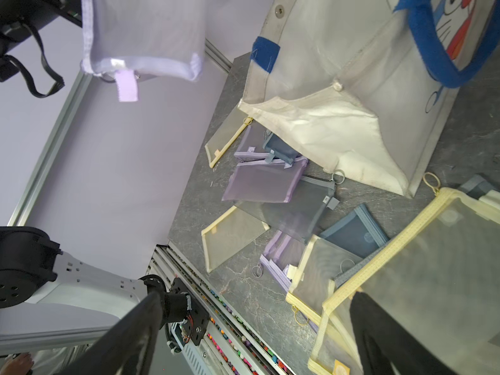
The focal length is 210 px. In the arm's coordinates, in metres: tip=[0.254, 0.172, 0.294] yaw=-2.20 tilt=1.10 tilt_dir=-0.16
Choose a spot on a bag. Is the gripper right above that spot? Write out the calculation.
Bag: pixel (343, 90)
Where the gripper would land: (397, 302)
Gap right in the picture: about 0.042 m (measured in the arm's xy plane; from this camera angle, the point appears left of the landing spot)
Gap up in the picture: about 0.141 m
Picture right, in the arm's axes = (cos(yaw), sin(yaw)) = (cos(-2.20), sin(-2.20)) = (-0.589, -0.808)
Picture up, in the arm's axes = (-sin(yaw), cos(yaw)) = (0.808, -0.589)
Move = gap right * picture right + gap up * picture up = 0.042 * (-0.589, -0.808) + 0.141 * (0.808, -0.589) = (0.089, -0.117) m
New position = tip + move = (0.254, 0.172) + (0.089, -0.117) = (0.343, 0.055) m
Length of the move = sqrt(0.089^2 + (-0.117)^2) = 0.147 m
Lined up (within 0.02 m)? 0.147 >= 0.02, so no
